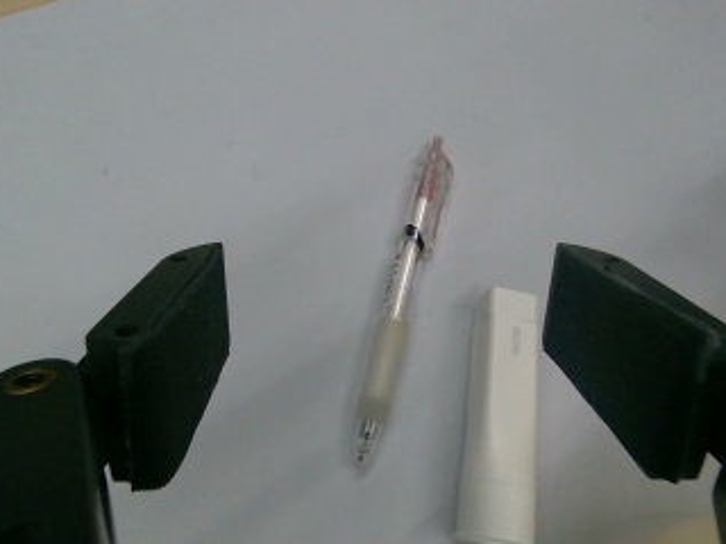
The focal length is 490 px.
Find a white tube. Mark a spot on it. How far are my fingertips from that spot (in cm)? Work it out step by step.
Where the fingertips would meet: at (398, 304), depth ~ 11.4 cm
White tube: at (497, 470), depth ~ 15.6 cm
Ahead = object depth - fingertip depth = 15.6 - 11.4 = 4.2 cm
Right of the fingertips ~ 3.5 cm
Down from the fingertips ~ 5.6 cm
Total distance = sqrt(ahead**2 + right**2 + down**2) = sqrt(4.2**2 + 3.5**2 + 5.6**2) = 7.8 cm
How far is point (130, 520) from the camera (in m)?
0.157
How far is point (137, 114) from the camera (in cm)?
22.4
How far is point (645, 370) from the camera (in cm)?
7.9
